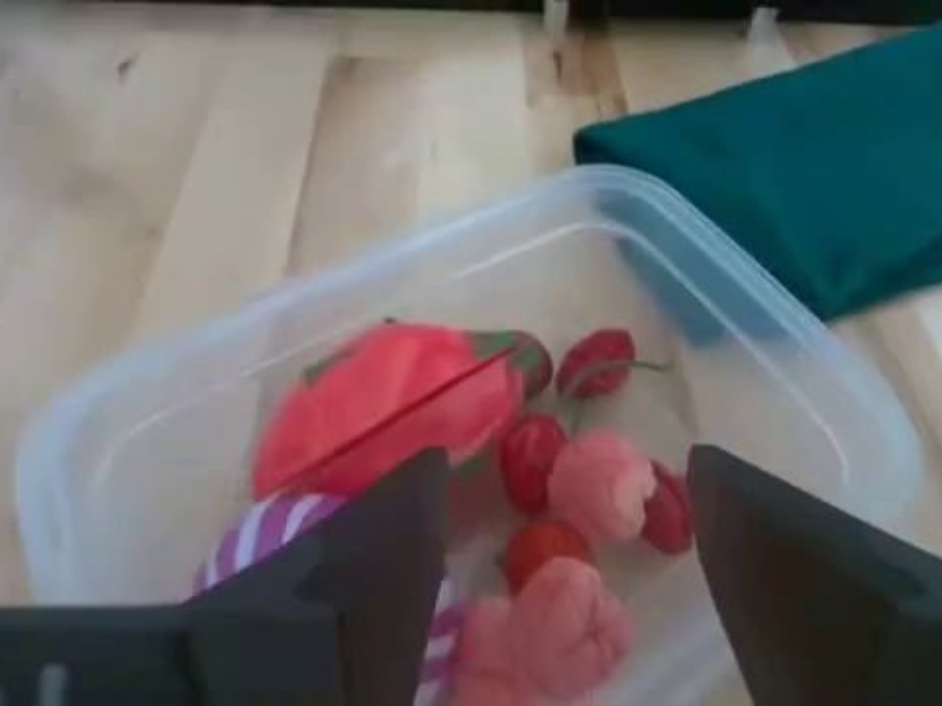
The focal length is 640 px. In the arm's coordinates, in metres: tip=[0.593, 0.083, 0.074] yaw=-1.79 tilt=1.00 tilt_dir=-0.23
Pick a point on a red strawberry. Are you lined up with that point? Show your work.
Red strawberry: at (532, 442)
Where the gripper would land if lowered vertically: (561, 552)
Error right in the image ≈ -0.005 m
Error up in the image ≈ 0.028 m
Image right, in the arm's axes = (cos(yaw), sin(yaw)) = (cos(-1.79), sin(-1.79)) = (-0.217, -0.976)
Image up, in the arm's axes = (-sin(yaw), cos(yaw)) = (0.976, -0.217)
Move = error right × image right + error up × image up = -0.005 × (-0.217, -0.976) + 0.028 × (0.976, -0.217) = (0.028, -0.001) m
Target = tip + move = (0.593, 0.083) + (0.028, -0.001) = (0.621, 0.082) m
Length of the move = √(0.028² + (-0.001)²) = 0.028 m
Lined up (within 0.02 m)? 0.028 ≥ 0.02, so no
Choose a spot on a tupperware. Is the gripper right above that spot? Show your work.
Tupperware: at (593, 253)
Where the gripper would land if lowered vertically: (561, 552)
Error right in the image ≈ 0.019 m
Error up in the image ≈ 0.124 m
Image right, in the arm's axes = (cos(yaw), sin(yaw)) = (cos(-1.79), sin(-1.79)) = (-0.217, -0.976)
Image up, in the arm's axes = (-sin(yaw), cos(yaw)) = (0.976, -0.217)
Move = error right × image right + error up × image up = 0.019 × (-0.217, -0.976) + 0.124 × (0.976, -0.217) = (0.117, -0.045) m
Target = tip + move = (0.593, 0.083) + (0.117, -0.045) = (0.710, 0.038) m
Length of the move = √(0.117² + (-0.045)²) = 0.125 m
Lined up (within 0.02 m)? 0.125 ≥ 0.02, so no
